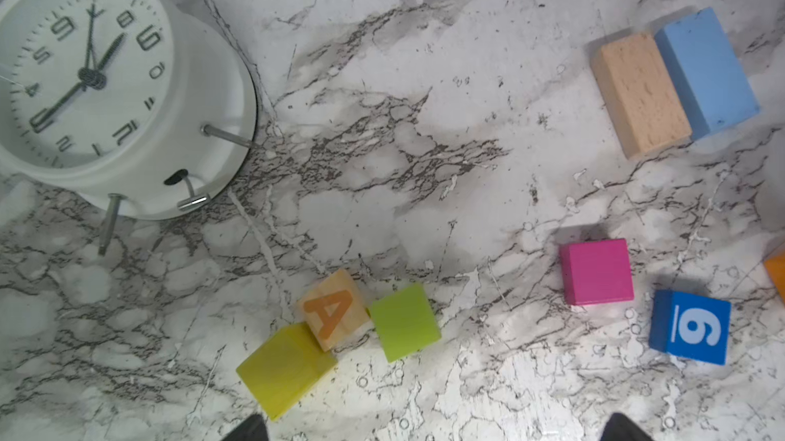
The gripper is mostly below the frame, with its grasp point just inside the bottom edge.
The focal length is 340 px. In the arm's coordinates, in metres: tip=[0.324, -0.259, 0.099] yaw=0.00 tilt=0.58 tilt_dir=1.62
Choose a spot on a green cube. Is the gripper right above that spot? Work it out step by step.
Green cube: at (405, 320)
Where the gripper would land: (434, 360)
Error right in the image ≈ -0.014 m
Error up in the image ≈ 0.022 m
Image right, in the arm's axes = (cos(yaw), sin(yaw)) = (cos(0.00), sin(0.00)) = (1.000, 0.000)
Image up, in the arm's axes = (-sin(yaw), cos(yaw)) = (0.000, 1.000)
Move = error right × image right + error up × image up = -0.014 × (1.000, 0.000) + 0.022 × (0.000, 1.000) = (-0.014, 0.022) m
New position = tip + move = (0.324, -0.259) + (-0.014, 0.022) = (0.310, -0.237) m
Length of the move = √((-0.014)² + 0.022²) = 0.026 m
Lined up (within 0.02 m)? 0.026 ≥ 0.02, so no
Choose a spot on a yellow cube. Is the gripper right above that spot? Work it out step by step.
Yellow cube: at (283, 376)
Where the gripper would land: (434, 360)
Error right in the image ≈ -0.072 m
Error up in the image ≈ -0.001 m
Image right, in the arm's axes = (cos(yaw), sin(yaw)) = (cos(0.00), sin(0.00)) = (1.000, 0.000)
Image up, in the arm's axes = (-sin(yaw), cos(yaw)) = (0.000, 1.000)
Move = error right × image right + error up × image up = -0.072 × (1.000, 0.000) + (-0.001) × (0.000, 1.000) = (-0.072, -0.001) m
New position = tip + move = (0.324, -0.259) + (-0.072, -0.001) = (0.252, -0.260) m
Length of the move = √((-0.072)² + (-0.001)²) = 0.072 m
Lined up (within 0.02 m)? 0.072 ≥ 0.02, so no
